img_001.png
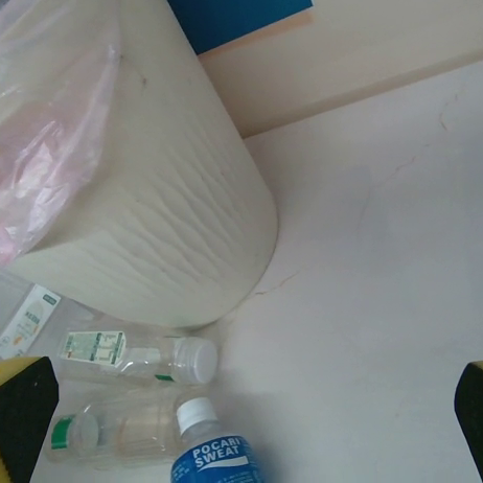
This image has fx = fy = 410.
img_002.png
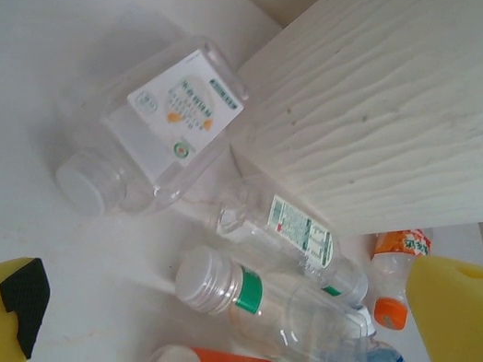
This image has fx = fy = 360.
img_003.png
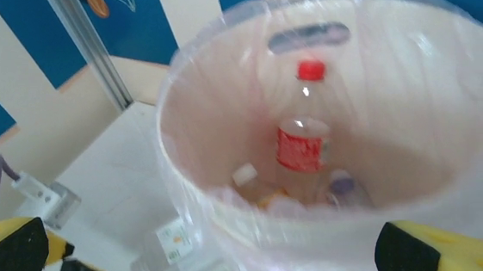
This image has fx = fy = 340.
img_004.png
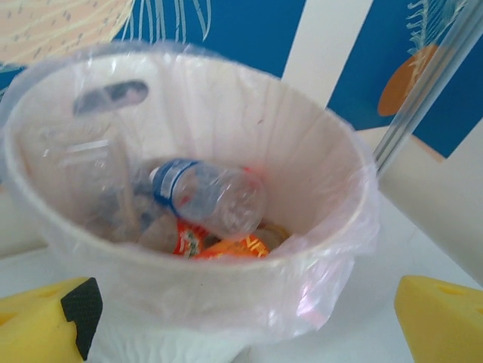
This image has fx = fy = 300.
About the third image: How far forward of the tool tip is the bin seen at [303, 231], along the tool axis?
2.5 in from the fingertips.
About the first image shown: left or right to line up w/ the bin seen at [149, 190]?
Left, judging by the image.
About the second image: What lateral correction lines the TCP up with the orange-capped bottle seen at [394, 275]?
Maybe 7.3 in right.
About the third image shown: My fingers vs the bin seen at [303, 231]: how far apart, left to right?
My estimate is 2.0 in right.
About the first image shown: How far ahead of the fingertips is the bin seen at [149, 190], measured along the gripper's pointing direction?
About 7.1 in along the axis.
